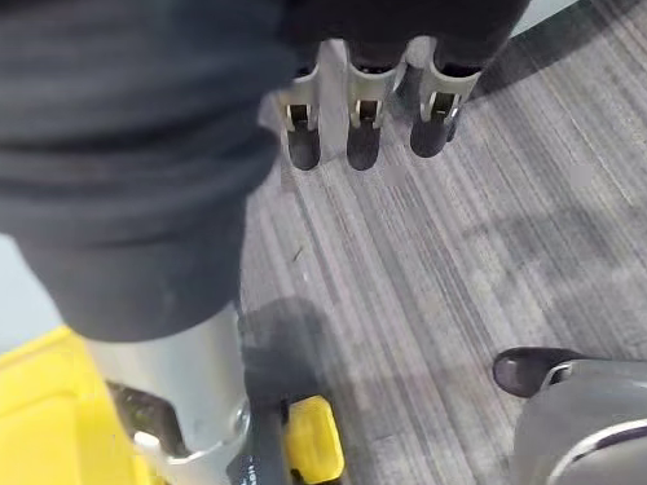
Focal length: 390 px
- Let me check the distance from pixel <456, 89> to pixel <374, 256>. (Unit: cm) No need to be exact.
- approximately 55 centimeters
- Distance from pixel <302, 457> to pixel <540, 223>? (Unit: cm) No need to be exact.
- approximately 49 centimeters
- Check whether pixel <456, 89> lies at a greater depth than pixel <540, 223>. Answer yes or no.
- no
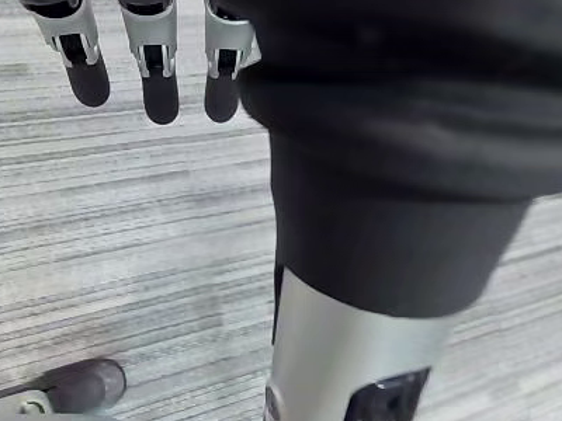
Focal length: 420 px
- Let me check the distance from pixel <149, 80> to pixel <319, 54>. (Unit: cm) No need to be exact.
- approximately 14 centimeters
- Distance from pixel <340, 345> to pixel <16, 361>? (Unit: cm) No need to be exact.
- approximately 55 centimeters
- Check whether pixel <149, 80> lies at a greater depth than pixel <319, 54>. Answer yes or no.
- yes
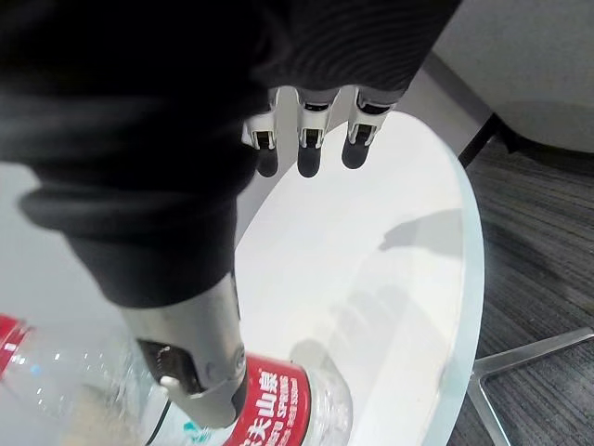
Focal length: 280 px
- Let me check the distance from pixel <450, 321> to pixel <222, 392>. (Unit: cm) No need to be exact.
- approximately 14 centimeters
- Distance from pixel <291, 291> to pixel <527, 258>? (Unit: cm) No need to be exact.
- approximately 71 centimeters
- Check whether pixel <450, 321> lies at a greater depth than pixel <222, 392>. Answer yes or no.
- yes
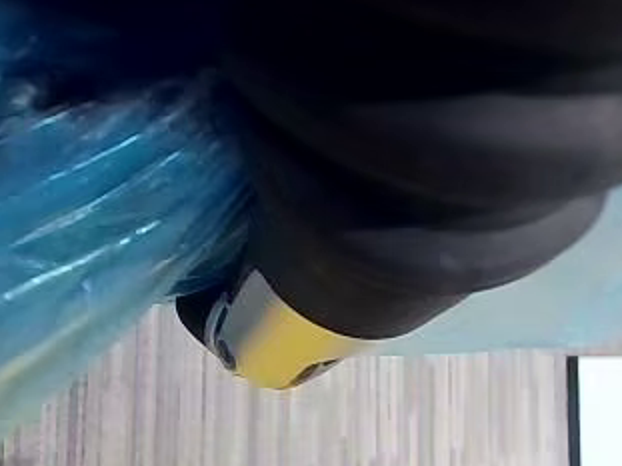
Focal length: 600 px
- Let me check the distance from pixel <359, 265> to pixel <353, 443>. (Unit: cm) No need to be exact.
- approximately 127 centimeters
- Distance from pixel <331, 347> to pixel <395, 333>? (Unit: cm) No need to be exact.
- approximately 1 centimeter
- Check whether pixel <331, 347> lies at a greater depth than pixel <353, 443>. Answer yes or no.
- no
